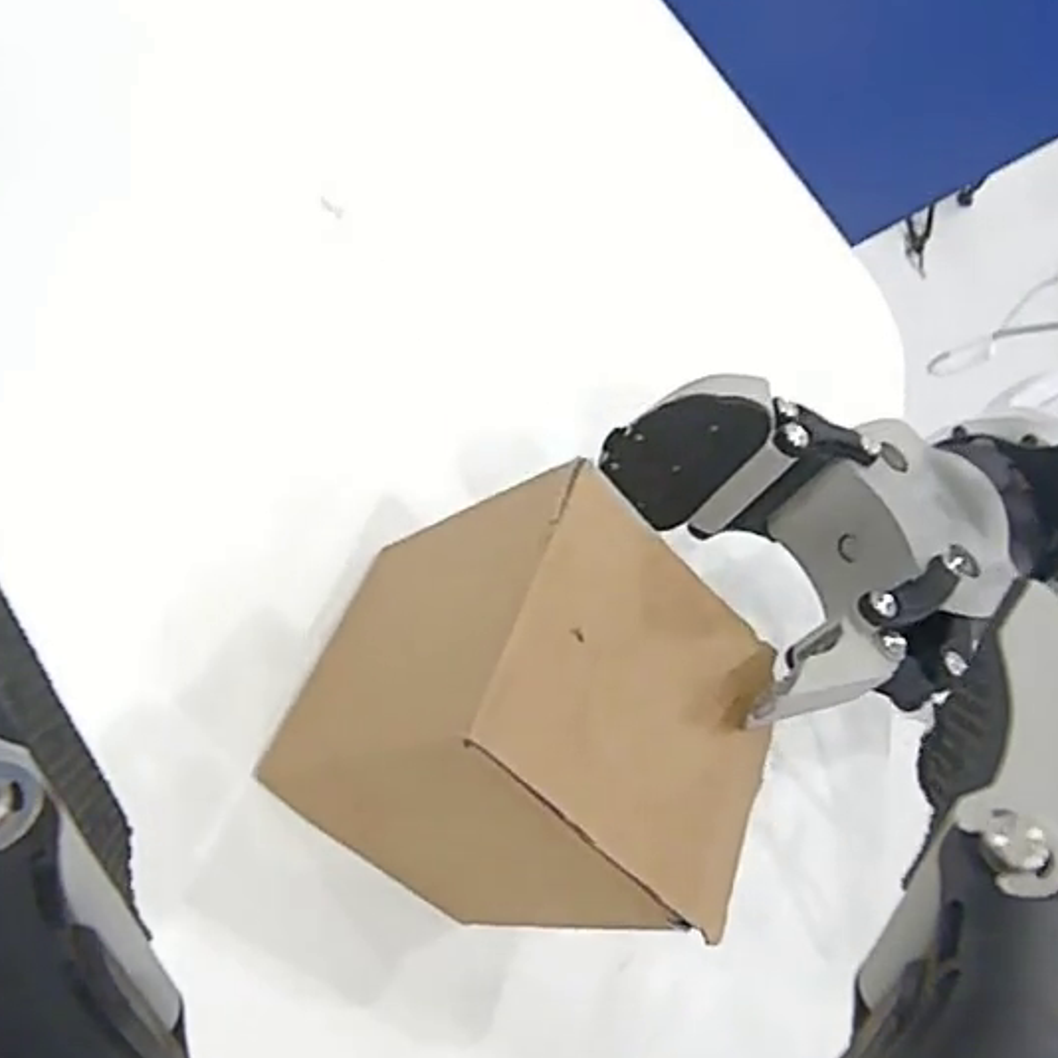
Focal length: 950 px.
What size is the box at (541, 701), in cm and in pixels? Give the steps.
Actual size ≈ 11.7 cm
Edges: (357, 596), (747, 819)
Apparent size = √((747 − 357)² + (819 − 596)²) = 449 px
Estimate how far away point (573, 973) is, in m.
0.292
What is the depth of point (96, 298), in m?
0.244
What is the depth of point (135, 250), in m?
0.255
